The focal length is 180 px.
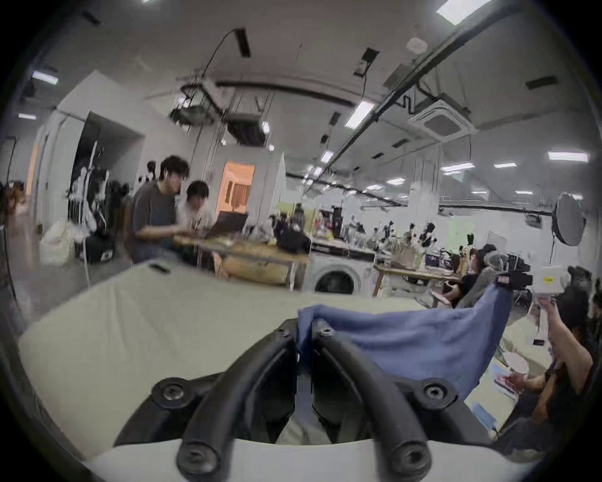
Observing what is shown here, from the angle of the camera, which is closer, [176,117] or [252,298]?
[252,298]

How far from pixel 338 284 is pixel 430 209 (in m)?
6.345

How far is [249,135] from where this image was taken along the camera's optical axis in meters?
4.769

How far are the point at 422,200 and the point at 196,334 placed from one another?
23.779 ft

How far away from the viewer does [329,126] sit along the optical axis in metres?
6.582

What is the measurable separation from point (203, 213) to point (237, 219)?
371mm

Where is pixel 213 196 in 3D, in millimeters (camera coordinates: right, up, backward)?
(-3038, 1572, -5617)

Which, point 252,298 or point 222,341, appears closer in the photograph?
point 222,341

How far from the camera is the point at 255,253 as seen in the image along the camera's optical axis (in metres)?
1.145

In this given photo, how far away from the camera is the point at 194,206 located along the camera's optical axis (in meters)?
1.389

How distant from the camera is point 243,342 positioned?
1.722 feet

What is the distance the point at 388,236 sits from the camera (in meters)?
6.251

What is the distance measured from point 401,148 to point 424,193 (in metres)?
2.683

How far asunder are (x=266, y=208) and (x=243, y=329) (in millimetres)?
5703

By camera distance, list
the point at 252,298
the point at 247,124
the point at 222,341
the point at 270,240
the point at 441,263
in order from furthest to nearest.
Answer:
the point at 247,124 → the point at 441,263 → the point at 270,240 → the point at 252,298 → the point at 222,341

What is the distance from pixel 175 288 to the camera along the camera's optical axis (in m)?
0.703

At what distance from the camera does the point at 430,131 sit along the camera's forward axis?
8.109 feet

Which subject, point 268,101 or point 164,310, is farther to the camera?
point 268,101

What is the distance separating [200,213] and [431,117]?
3747 mm

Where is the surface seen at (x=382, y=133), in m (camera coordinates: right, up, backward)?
(3.316, 4.444, -5.989)

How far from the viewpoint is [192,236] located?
1091 mm

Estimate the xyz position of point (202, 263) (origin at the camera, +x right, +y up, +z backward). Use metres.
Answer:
(-0.827, -0.183, -1.346)

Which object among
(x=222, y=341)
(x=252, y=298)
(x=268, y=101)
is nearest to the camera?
(x=222, y=341)
